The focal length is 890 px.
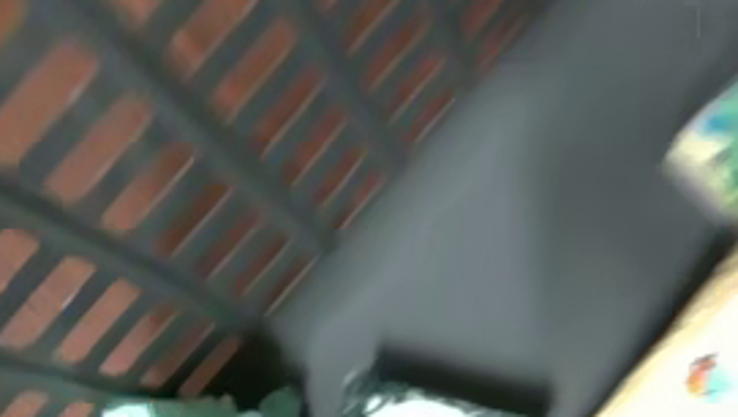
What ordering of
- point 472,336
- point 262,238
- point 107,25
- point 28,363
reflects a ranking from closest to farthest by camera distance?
point 107,25, point 28,363, point 262,238, point 472,336

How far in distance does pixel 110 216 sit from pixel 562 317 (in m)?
0.16

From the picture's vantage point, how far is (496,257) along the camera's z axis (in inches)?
12.01

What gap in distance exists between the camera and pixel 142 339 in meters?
0.25

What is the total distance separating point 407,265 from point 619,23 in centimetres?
11.6

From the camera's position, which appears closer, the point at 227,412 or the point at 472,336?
the point at 227,412

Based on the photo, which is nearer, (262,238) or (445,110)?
(262,238)

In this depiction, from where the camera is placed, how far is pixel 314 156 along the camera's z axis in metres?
0.26

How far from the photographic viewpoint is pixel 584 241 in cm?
30.1

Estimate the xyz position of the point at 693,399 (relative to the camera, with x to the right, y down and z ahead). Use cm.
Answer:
(9.2, 5.4, 24.3)

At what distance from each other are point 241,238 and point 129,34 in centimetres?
9.1

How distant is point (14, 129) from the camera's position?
168mm

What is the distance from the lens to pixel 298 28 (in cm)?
21.4

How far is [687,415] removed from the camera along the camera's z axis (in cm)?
24.3

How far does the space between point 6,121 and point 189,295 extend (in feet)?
0.32

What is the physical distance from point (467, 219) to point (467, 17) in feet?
0.24

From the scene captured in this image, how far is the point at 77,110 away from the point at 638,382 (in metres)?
0.17

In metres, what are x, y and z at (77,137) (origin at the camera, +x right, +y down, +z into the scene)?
(-0.058, -0.014, 0.181)

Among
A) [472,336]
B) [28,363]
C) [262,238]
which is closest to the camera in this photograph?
[28,363]

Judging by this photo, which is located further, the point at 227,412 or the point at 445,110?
the point at 445,110

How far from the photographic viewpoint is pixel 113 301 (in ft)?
0.74

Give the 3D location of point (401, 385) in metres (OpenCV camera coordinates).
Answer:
(0.011, 0.057, 0.281)

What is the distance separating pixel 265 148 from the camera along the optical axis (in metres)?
0.23
